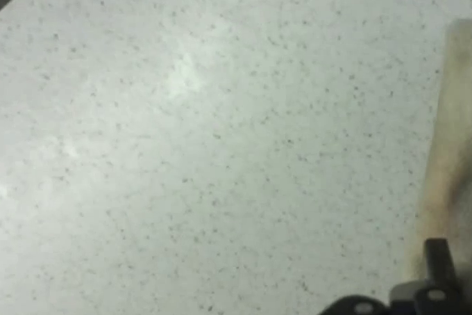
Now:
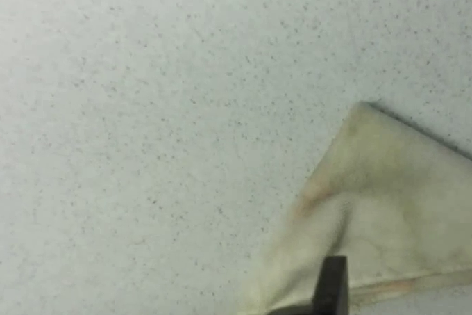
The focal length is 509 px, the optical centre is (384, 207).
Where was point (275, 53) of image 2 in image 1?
[306, 14]
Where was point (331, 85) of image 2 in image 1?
[402, 26]
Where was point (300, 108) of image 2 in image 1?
[368, 81]
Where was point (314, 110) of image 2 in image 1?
[389, 76]
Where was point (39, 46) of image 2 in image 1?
[3, 146]
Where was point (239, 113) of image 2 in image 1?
[285, 127]
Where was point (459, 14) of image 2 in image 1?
out of view
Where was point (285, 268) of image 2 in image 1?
out of view
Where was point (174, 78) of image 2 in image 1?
[182, 113]
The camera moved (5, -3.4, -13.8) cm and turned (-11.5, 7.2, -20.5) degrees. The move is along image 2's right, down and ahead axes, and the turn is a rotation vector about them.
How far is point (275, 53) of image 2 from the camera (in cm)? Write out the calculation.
Match in image 1: (306, 14)
Lens distortion: small
Corrected for the turn = (306, 14) rotated by (11.5, -7.2, 20.5) degrees = (331, -148)
Shift in y = -148 - 53 = -201 px
Pixels from centre = -148 - 207 = -355 px
Depth = (focal length * move down - pixels from centre * move ahead) / shift = (509 * (-3.4) - (-355) * (-13.8)) / (-201) = (-1730.6 - 4899) / (-201) = -6629.6 / (-201) = 33.0 cm
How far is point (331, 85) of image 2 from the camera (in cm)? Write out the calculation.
Match in image 1: (402, 26)
Lens distortion: small
Corrected for the turn = (402, 26) rotated by (11.5, -7.2, 20.5) degrees = (425, -88)
Shift in y = -88 - 85 = -173 px
Pixels from centre = -88 - 207 = -295 px
Depth = (focal length * move down - pixels from centre * move ahead) / shift = (509 * (-3.4) - (-295) * (-13.8)) / (-173) = (-1730.6 - 4071) / (-173) = -5801.6 / (-173) = 33.5 cm
